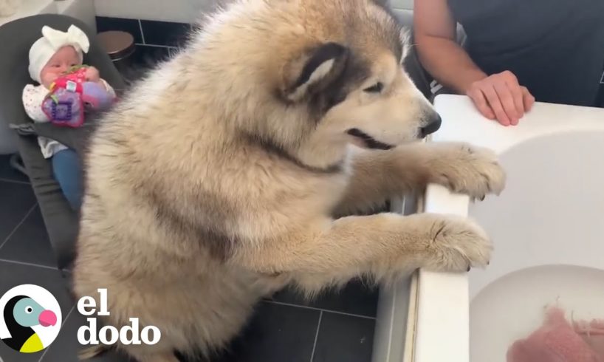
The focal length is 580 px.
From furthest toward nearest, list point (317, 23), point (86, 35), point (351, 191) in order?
point (86, 35), point (351, 191), point (317, 23)

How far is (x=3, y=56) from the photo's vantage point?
1832 mm

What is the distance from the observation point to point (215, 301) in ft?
4.43

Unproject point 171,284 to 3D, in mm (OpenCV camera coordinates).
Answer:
(-287, 227, 1274)

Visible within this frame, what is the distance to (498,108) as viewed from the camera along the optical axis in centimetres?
126

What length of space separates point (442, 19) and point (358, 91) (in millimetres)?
715

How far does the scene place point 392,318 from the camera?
45.2 inches

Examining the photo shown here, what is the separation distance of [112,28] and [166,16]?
268 mm

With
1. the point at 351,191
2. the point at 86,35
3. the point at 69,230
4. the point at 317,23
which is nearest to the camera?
the point at 317,23

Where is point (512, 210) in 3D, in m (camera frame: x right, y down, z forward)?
(0.48, 0.07, 1.32)

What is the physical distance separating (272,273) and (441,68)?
763mm

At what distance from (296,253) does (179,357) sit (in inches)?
28.0

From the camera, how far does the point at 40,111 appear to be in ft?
5.80

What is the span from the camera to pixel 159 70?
3.84ft

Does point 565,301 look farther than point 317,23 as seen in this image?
Yes

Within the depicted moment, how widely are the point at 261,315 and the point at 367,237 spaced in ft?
2.68

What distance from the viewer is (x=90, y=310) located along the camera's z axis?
1.44 meters

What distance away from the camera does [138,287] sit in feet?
4.22

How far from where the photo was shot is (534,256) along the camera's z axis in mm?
1432

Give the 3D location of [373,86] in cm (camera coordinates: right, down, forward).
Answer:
(12, -15, 95)

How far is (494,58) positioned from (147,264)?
3.32 feet

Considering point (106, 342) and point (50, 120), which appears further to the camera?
point (50, 120)

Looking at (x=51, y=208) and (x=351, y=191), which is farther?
(x=51, y=208)
